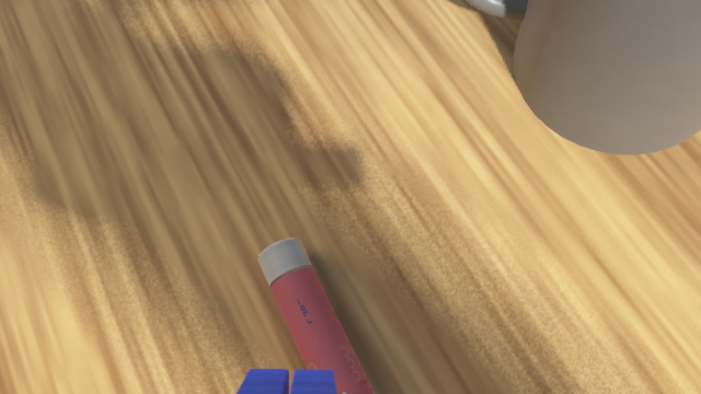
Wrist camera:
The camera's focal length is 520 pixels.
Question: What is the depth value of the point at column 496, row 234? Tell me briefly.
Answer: 209 mm or so.

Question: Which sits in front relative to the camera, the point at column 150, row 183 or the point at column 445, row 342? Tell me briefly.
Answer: The point at column 445, row 342 is closest.

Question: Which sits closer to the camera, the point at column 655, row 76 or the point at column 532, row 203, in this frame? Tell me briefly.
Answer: The point at column 655, row 76 is closer.

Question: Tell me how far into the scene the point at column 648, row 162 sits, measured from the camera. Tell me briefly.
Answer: It's about 212 mm away.

